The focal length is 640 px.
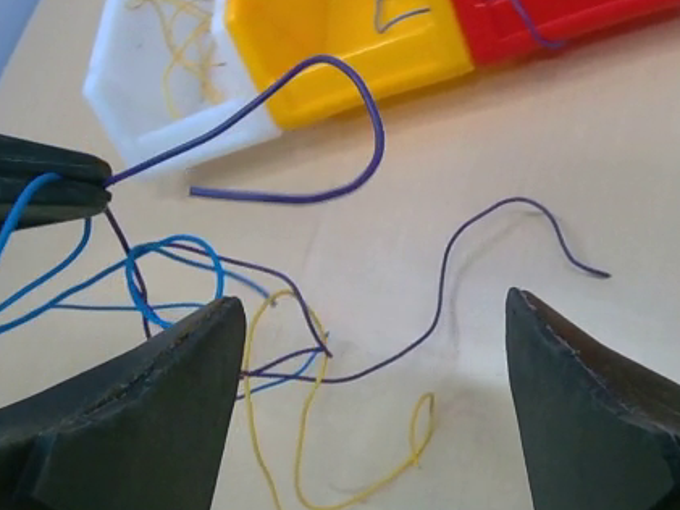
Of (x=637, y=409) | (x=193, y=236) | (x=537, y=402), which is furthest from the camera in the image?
(x=193, y=236)

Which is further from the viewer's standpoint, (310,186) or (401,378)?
(310,186)

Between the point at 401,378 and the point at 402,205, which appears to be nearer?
the point at 401,378

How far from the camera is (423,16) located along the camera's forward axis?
1.180ft

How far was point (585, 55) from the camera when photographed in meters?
0.299

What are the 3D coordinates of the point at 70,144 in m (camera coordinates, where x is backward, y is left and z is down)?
(-0.560, 0.229, -0.095)

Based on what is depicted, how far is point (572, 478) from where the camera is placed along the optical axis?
0.310 ft

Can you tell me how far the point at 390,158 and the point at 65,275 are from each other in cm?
28.2

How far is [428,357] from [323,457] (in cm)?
7.1

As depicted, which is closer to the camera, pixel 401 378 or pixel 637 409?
pixel 637 409

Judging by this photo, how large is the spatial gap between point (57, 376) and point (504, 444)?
32.5 cm

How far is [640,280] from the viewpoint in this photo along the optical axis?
25.1 cm

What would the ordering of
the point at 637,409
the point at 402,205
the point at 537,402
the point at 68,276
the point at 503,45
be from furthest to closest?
the point at 68,276 > the point at 402,205 > the point at 503,45 > the point at 537,402 > the point at 637,409

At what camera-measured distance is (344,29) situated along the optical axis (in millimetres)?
397

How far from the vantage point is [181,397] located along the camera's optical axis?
0.109m

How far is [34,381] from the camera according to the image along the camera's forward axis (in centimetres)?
47.0

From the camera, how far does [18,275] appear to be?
20.98 inches

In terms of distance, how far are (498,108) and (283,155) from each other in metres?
0.142

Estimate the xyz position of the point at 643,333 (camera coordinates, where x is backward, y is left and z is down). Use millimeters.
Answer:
(-244, -120, 31)

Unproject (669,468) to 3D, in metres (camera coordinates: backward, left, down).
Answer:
(-0.059, -0.032, 0.021)

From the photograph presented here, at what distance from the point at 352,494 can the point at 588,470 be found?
227 mm

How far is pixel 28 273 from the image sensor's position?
526 millimetres

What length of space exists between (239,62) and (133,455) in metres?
0.291
